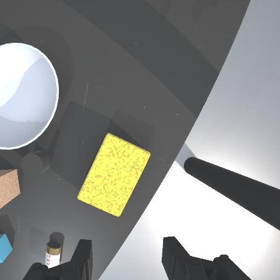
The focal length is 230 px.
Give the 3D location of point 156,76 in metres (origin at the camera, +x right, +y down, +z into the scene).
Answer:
(0.028, -0.105, 0.371)

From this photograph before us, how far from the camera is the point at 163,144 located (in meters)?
0.379

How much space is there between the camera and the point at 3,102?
336 millimetres

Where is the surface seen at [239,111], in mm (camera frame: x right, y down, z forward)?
(543, -155, 1170)

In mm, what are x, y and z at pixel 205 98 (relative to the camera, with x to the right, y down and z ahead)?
(114, -71, 385)

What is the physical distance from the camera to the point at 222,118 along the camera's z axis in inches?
45.59

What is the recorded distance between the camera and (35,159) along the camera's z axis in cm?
30.4

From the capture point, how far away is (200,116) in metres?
1.141

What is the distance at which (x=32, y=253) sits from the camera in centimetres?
36.0

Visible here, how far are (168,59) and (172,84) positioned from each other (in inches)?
1.75

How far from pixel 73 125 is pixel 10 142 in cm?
10.6

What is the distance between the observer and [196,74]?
380 mm

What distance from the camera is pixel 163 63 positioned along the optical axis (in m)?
0.372

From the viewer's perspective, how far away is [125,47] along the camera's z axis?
1.188 feet

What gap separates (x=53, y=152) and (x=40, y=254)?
197 mm
